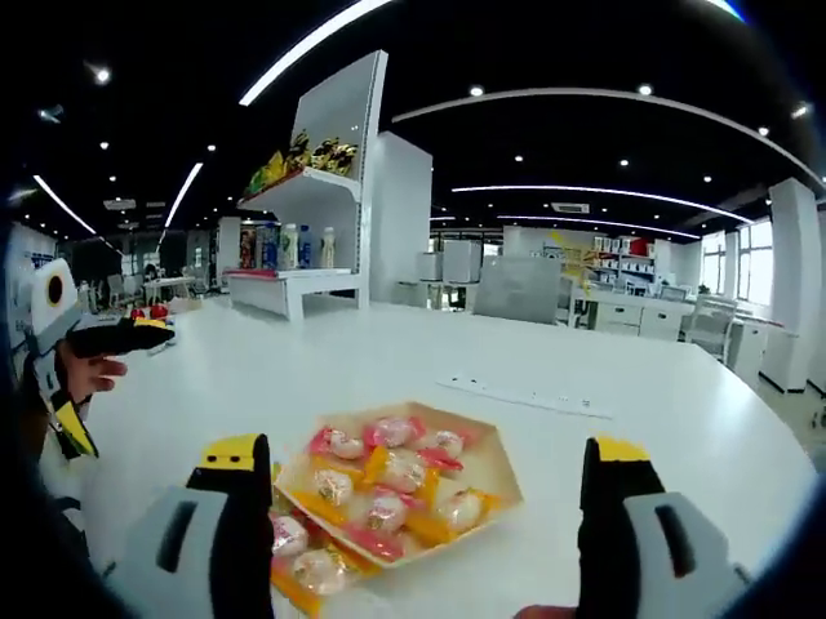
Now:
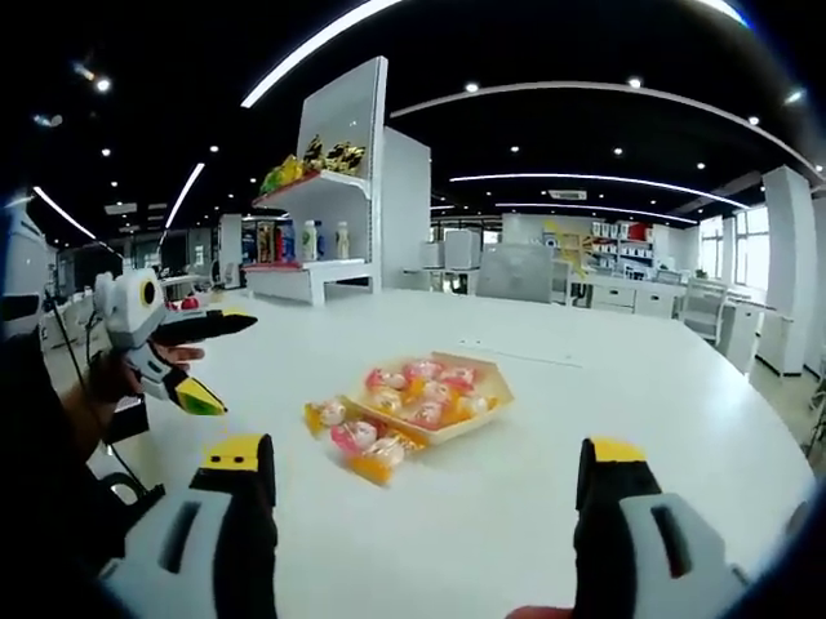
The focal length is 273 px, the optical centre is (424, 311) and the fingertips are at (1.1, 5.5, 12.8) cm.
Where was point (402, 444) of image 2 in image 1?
[342, 565]
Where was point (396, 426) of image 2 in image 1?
[336, 535]
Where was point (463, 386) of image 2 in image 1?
[447, 463]
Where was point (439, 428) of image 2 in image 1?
[401, 546]
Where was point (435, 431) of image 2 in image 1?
[397, 556]
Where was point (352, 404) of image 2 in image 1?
[280, 489]
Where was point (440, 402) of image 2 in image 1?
[409, 495]
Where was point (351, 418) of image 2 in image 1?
[277, 511]
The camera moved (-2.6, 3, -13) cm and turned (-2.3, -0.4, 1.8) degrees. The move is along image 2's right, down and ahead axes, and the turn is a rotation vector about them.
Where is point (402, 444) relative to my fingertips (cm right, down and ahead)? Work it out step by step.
Same point in image 1: (342, 565)
Lens distortion: too large to triangulate
Depth: about 24.6 cm
Right of the camera: about -2.2 cm
Down from the camera: about 13.1 cm
From the fingertips = (right, down, depth) - fingertips = (-2.2, 13.1, 24.6) - (1.1, 5.5, 12.8) = (-3.3, 7.6, 11.8) cm
Between the fingers? no
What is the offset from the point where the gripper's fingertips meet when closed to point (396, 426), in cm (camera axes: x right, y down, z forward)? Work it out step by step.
Same point in image 1: (336, 535)
Lens distortion: too large to triangulate
Depth: about 26.6 cm
Right of the camera: about -2.9 cm
Down from the camera: about 12.0 cm
From the fingertips = (right, down, depth) - fingertips = (-2.9, 12.0, 26.6) - (1.1, 5.5, 12.8) = (-4.0, 6.5, 13.8) cm
Between the fingers? no
